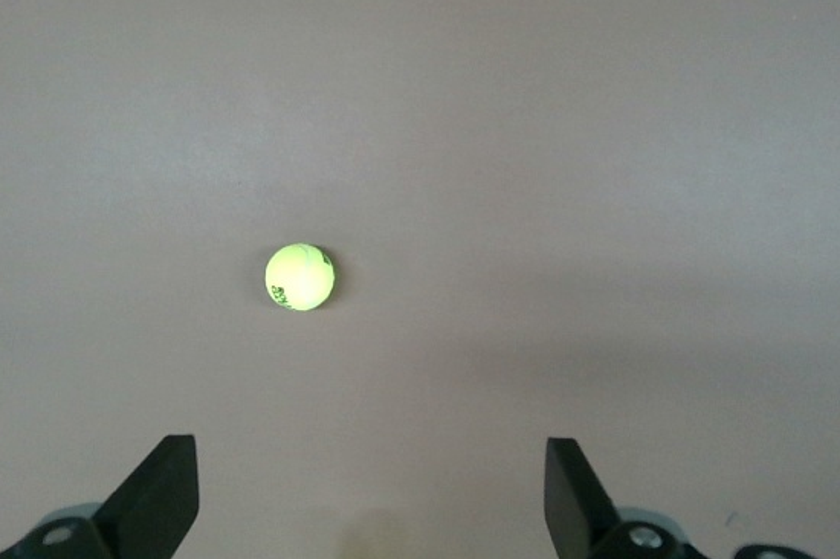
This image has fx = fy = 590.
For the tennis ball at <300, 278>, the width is 7 cm.
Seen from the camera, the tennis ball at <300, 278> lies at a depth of 58 cm.
